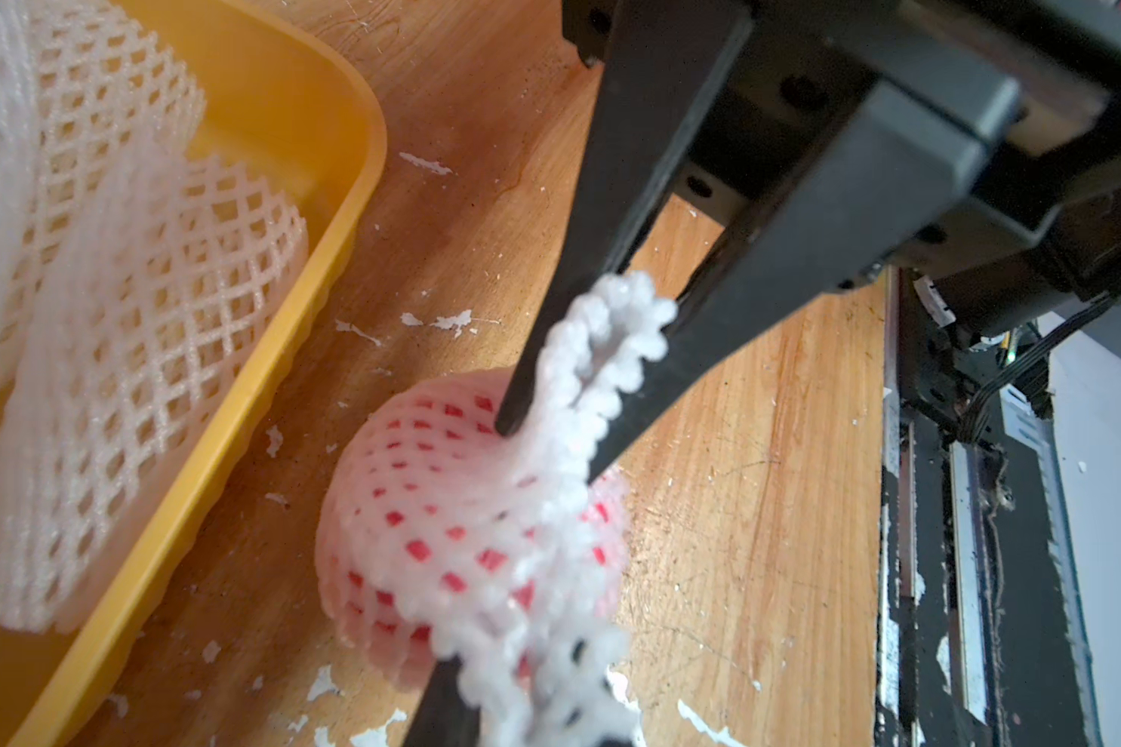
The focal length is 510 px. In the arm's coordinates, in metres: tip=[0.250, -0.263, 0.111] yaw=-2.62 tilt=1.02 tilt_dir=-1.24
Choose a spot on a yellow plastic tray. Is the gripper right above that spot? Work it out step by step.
Yellow plastic tray: at (286, 71)
Where the gripper would land: (519, 638)
Error right in the picture ≈ -0.083 m
Error up in the picture ≈ 0.186 m
Picture right, in the arm's axes = (cos(yaw), sin(yaw)) = (cos(-2.62), sin(-2.62)) = (-0.867, -0.498)
Picture up, in the arm's axes = (-sin(yaw), cos(yaw)) = (0.498, -0.867)
Move = error right · picture right + error up · picture up = -0.083 · (-0.867, -0.498) + 0.186 · (0.498, -0.867) = (0.165, -0.120) m
New position = tip + move = (0.250, -0.263) + (0.165, -0.120) = (0.415, -0.383) m
Length of the move = √(0.165² + (-0.120)²) = 0.204 m
Lined up (within 0.02 m)? 0.204 ≥ 0.02, so no
